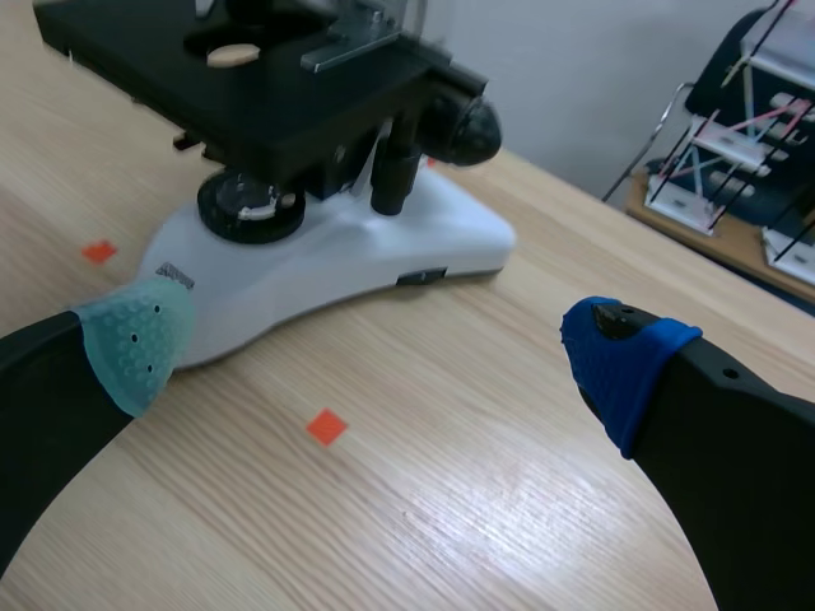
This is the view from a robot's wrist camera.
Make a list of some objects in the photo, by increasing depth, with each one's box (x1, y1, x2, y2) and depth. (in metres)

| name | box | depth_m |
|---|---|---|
| black and white microscope | [36, 0, 516, 367] | 0.198 |
| orange square sticker | [307, 409, 348, 447] | 0.310 |
| orange square sticker | [82, 241, 117, 265] | 0.356 |

